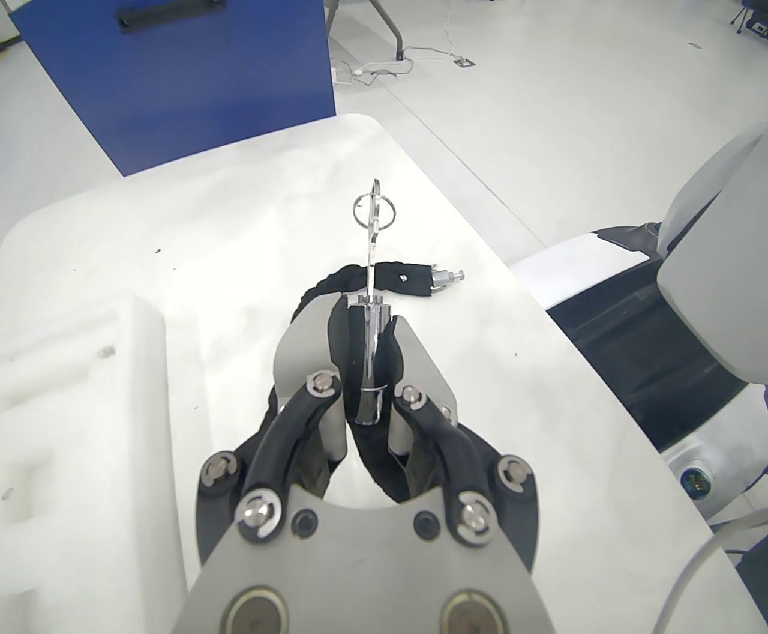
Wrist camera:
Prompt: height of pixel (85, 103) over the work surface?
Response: 3.4 in

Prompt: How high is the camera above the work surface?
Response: 9.6 in

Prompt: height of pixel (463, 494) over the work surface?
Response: 6.8 in

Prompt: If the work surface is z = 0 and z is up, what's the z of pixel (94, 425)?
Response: 1.3 in

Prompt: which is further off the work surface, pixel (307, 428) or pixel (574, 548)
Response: pixel (307, 428)

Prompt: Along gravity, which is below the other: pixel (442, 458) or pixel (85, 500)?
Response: pixel (85, 500)

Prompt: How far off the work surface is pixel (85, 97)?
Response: 3.7 in

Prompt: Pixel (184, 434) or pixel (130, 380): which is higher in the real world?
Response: pixel (130, 380)

